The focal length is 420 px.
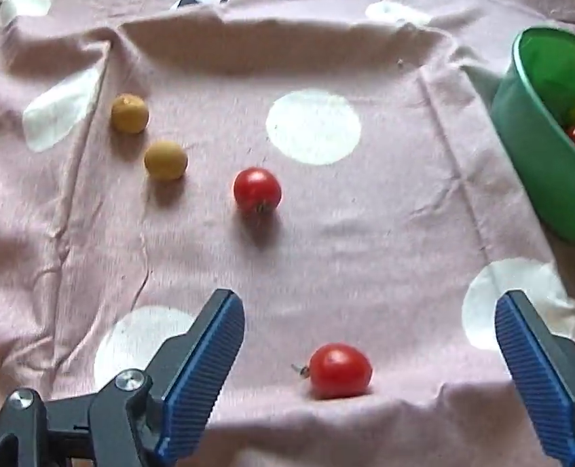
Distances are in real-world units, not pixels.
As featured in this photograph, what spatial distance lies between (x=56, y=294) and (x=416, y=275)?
0.197m

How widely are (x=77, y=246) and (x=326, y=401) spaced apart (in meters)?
0.149

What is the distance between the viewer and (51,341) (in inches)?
6.74

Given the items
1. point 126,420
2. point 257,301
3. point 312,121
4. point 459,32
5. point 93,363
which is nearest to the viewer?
point 126,420

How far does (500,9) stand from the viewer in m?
0.400

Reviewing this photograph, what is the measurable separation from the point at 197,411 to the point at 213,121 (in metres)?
0.224

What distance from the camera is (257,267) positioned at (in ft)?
0.754

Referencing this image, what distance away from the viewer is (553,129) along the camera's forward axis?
195 mm

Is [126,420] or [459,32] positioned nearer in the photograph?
[126,420]

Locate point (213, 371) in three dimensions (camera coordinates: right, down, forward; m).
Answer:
(-0.020, 0.035, 0.100)

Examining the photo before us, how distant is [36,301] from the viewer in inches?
6.93

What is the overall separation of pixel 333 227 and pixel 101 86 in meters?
0.182

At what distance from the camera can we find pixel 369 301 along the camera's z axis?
0.737 ft

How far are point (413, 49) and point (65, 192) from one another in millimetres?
277

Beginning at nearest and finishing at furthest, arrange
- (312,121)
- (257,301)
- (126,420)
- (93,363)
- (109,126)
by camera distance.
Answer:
(126,420) → (93,363) → (257,301) → (109,126) → (312,121)

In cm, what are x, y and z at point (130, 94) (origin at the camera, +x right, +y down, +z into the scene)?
(-11.6, -9.4, 27.0)

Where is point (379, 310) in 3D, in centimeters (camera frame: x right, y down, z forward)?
(4.9, 4.3, 22.2)

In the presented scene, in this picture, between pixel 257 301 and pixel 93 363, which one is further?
pixel 257 301

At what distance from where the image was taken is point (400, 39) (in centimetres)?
30.4

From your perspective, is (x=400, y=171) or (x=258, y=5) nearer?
(x=400, y=171)

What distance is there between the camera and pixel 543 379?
0.073 metres

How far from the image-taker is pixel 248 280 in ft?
0.740

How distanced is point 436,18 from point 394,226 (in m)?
0.253
